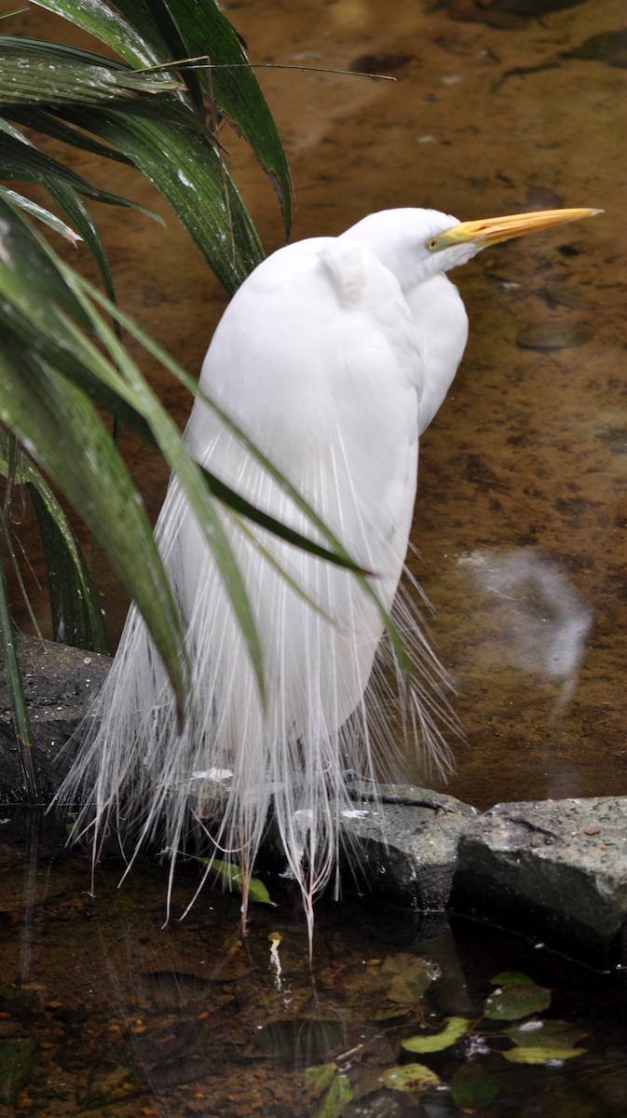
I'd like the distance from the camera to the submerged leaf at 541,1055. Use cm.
149 centimetres or so.
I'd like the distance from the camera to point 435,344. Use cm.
191 centimetres or so.
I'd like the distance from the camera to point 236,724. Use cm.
170 centimetres or so.
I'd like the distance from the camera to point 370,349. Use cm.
167 centimetres or so.
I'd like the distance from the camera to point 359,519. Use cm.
169 centimetres or so.
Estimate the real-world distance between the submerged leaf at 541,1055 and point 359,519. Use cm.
46 centimetres or so.
